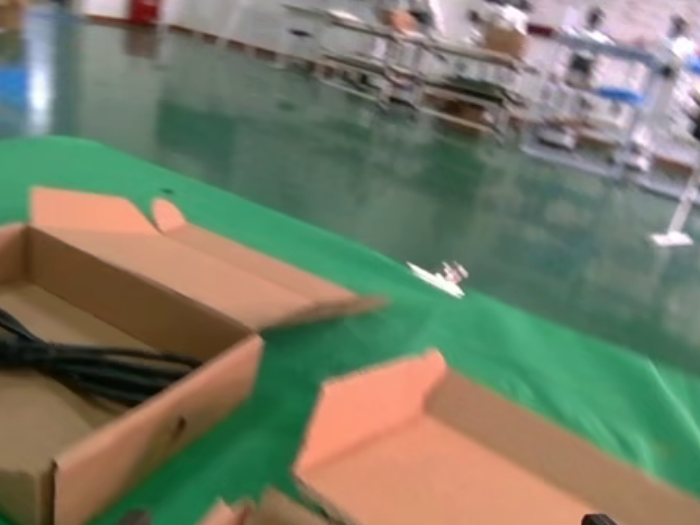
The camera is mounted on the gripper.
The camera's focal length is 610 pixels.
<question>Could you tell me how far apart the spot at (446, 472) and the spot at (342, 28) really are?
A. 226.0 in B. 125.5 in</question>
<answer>A</answer>
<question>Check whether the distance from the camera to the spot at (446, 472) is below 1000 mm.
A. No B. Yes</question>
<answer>B</answer>
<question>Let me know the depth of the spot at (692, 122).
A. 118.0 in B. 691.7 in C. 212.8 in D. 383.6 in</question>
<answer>A</answer>
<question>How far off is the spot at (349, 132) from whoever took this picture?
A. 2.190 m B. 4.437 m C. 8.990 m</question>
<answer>B</answer>
